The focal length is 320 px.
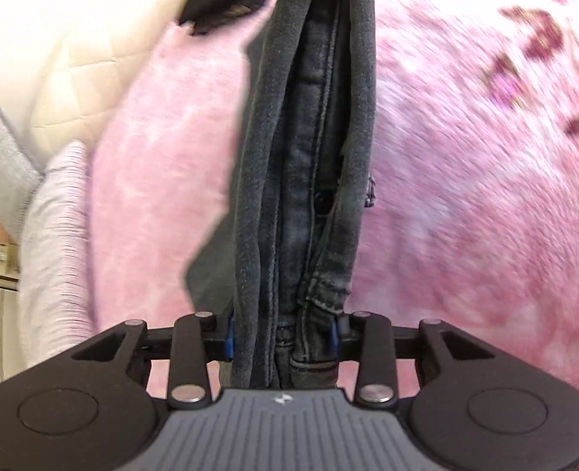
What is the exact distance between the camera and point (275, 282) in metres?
0.114

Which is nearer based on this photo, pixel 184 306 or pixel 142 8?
pixel 184 306

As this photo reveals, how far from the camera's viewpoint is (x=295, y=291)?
11.6cm

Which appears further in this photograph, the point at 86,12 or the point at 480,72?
the point at 86,12

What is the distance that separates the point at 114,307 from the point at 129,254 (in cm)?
12.1

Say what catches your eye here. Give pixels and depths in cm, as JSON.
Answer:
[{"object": "pink bed", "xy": [483, 207], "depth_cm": 19.2}, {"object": "jeans", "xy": [311, 163], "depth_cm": 10.8}]

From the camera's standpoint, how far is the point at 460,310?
7.67 inches

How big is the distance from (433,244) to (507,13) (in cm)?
21.6

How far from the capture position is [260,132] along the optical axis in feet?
0.325

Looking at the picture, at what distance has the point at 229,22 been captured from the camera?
47.9 cm

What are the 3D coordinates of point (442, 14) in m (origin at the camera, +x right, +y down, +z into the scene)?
(0.144, -0.203, 0.220)

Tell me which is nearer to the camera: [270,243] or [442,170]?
[270,243]

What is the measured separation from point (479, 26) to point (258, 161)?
0.251 meters

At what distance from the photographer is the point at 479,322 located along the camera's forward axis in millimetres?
184

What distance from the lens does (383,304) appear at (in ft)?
0.766

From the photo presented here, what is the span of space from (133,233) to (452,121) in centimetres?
54.5

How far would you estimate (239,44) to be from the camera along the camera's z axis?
17.35 inches

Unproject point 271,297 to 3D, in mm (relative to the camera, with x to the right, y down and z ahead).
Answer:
(-6, 22, 114)
